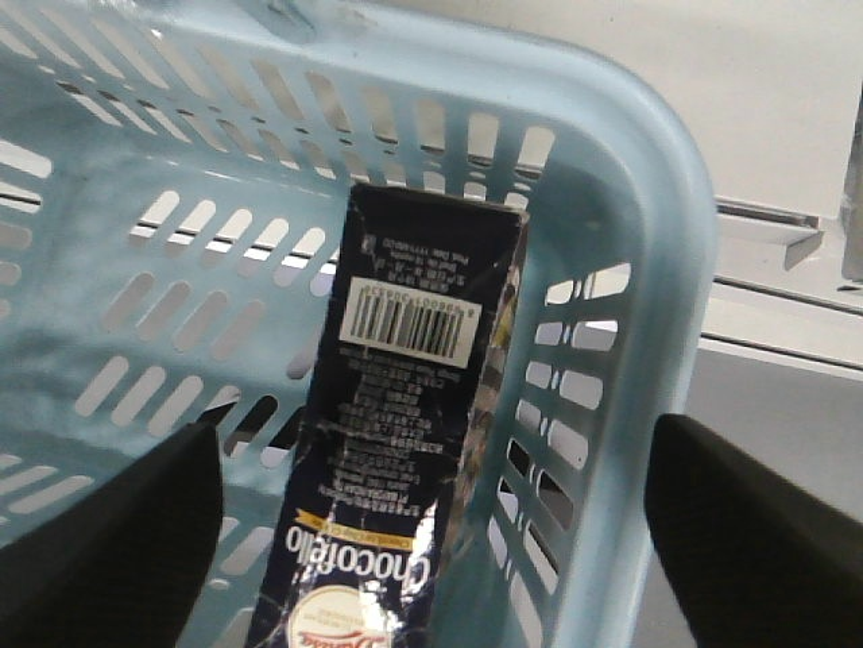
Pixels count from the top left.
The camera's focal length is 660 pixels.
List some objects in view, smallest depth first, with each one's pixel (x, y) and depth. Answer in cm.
- black chocolate box: [405, 385], 15.0 cm
- light blue plastic basket: [175, 176], 31.8 cm

